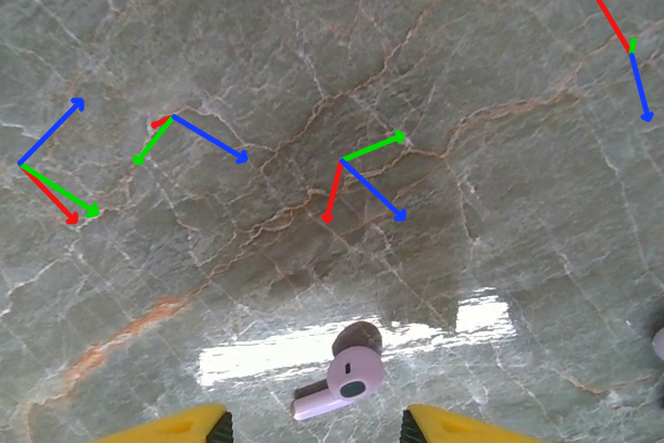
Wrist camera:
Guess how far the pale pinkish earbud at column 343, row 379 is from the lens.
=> Seen from the camera, the pale pinkish earbud at column 343, row 379 lies at a depth of 11.8 cm.
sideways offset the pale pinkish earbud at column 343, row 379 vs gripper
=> Relative to the jaws, the side-to-side position of the pale pinkish earbud at column 343, row 379 is 0.7 cm right.
